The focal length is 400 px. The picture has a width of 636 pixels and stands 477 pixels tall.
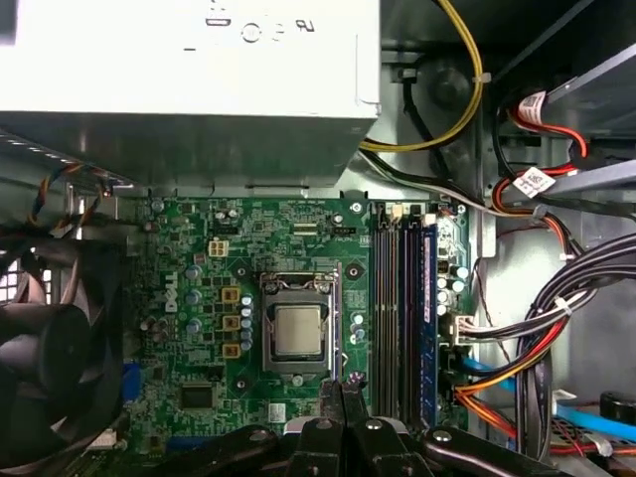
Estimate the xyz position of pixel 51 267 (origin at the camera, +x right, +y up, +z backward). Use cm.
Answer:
(-12.3, -1.1, -18.0)

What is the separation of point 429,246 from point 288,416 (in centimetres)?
14.6

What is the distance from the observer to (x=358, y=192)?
0.907 ft

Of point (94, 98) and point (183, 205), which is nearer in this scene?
point (94, 98)

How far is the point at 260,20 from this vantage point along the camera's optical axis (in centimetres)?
12.3

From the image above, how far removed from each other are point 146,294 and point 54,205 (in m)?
0.084

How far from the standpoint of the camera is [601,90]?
0.638 ft

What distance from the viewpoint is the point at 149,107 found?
12.1cm

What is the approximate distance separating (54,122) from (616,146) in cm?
33.9

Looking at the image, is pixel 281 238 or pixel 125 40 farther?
pixel 281 238

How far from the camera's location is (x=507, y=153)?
0.278m

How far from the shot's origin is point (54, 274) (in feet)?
0.596

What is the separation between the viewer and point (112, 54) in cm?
12.1

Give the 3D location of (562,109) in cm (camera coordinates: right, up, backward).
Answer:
(14.0, 7.6, -22.2)

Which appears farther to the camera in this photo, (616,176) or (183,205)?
(183,205)

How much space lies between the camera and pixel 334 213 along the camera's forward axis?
0.873 feet

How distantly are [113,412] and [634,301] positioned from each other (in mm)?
359

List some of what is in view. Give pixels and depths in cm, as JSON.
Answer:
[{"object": "socket", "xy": [295, 332], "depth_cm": 25.8}, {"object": "black fan", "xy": [41, 348], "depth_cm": 14.5}, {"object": "pale power supply box", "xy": [188, 51], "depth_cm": 12.2}, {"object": "blue-edged stick", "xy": [429, 318], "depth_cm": 24.3}]
